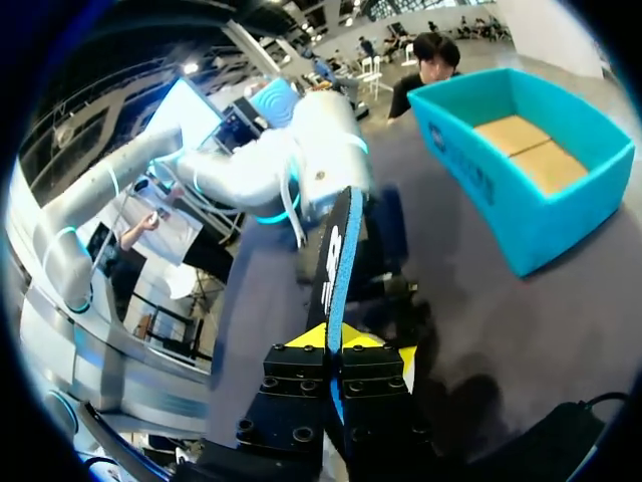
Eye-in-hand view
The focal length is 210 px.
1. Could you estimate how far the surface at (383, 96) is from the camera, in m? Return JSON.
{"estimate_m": 3.056}
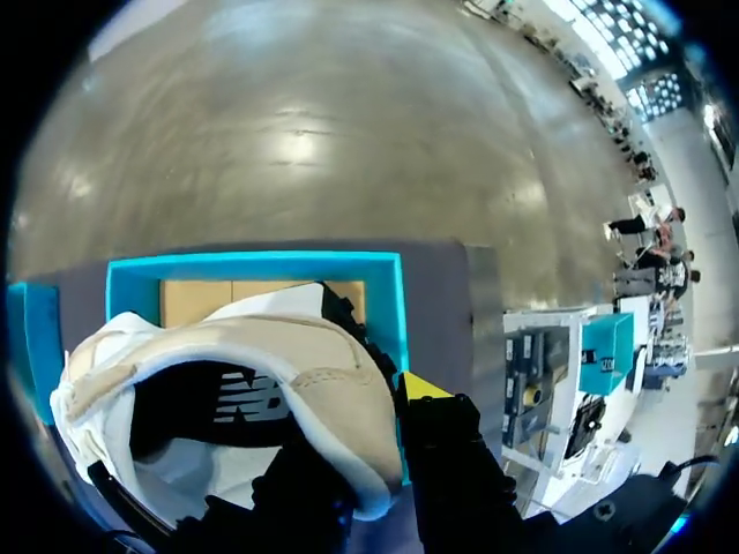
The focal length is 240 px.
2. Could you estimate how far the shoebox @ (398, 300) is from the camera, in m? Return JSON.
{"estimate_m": 0.262}
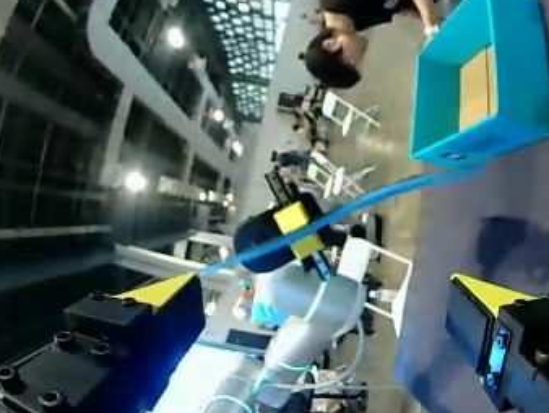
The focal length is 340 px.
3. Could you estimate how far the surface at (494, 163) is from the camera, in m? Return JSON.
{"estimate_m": 0.617}
